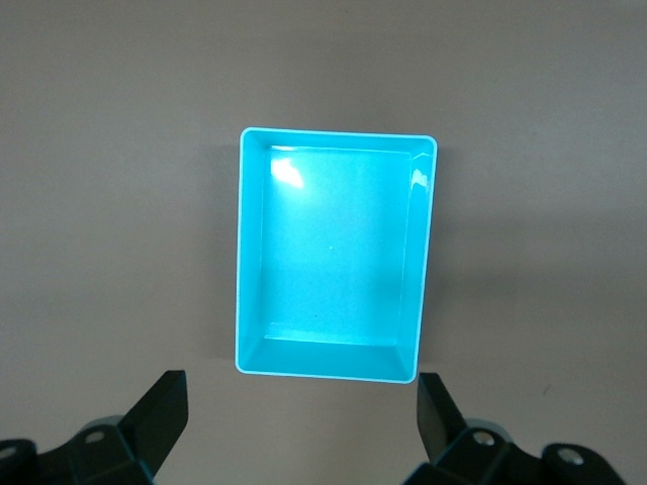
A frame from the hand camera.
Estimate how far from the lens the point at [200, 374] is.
~631 mm
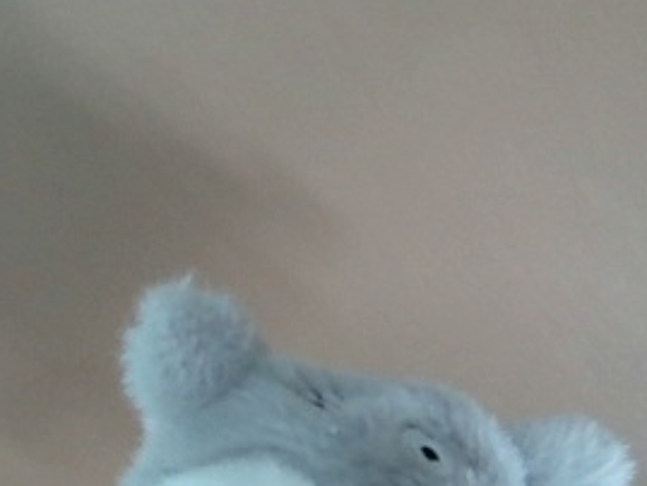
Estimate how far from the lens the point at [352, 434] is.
~142 mm
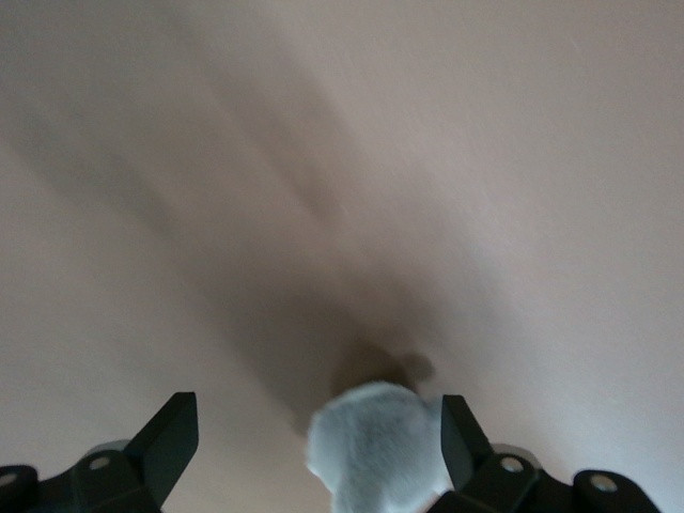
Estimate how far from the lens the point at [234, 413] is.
~297 mm
